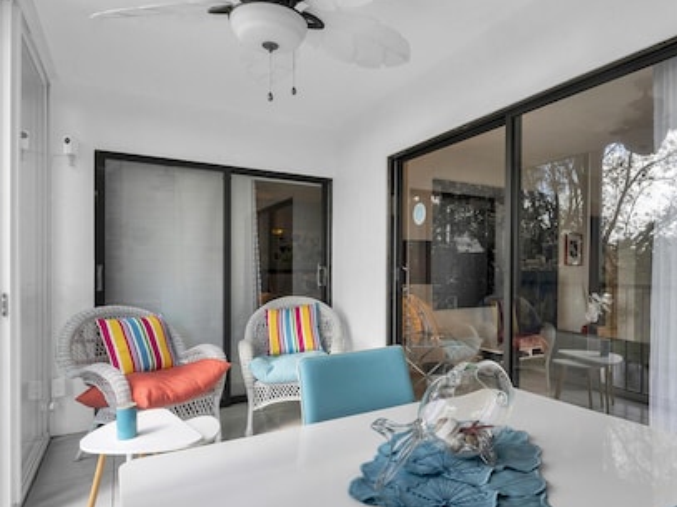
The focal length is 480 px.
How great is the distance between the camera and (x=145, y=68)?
11.7 feet

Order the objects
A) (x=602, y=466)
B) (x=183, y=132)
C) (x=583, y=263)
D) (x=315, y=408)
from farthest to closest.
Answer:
(x=183, y=132)
(x=583, y=263)
(x=315, y=408)
(x=602, y=466)

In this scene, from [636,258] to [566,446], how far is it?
1.07 m

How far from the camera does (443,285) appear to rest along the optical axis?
334cm

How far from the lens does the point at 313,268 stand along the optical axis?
4.72m

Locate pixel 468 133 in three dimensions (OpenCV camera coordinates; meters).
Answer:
(0.83, -0.75, 3.02)

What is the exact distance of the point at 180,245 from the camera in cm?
427

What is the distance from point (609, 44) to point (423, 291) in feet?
6.68

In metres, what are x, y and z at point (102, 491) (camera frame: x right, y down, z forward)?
(-1.27, 1.31, 2.81)

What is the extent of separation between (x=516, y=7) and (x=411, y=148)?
1287 mm

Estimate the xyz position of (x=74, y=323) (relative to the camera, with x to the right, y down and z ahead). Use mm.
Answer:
(-1702, 473, 3473)

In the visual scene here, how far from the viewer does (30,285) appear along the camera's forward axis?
306 cm

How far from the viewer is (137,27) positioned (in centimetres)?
298

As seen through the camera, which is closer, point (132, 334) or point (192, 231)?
point (132, 334)

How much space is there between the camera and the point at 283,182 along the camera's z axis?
15.2 ft

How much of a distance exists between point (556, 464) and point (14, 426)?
92.4 inches

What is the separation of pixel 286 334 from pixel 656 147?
2.97m

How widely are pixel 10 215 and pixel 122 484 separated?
1.71 meters

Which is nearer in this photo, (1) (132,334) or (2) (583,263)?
(2) (583,263)

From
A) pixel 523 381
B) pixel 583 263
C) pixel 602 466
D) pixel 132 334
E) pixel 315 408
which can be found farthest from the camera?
pixel 132 334

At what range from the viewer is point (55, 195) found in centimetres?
384

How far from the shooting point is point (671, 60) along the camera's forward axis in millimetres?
1800

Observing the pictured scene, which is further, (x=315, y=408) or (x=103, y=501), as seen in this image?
(x=103, y=501)
